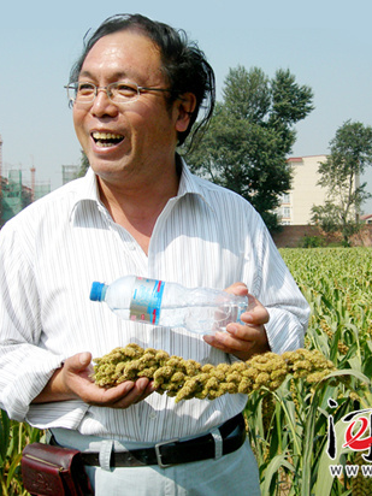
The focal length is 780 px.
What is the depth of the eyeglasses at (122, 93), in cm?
122.5
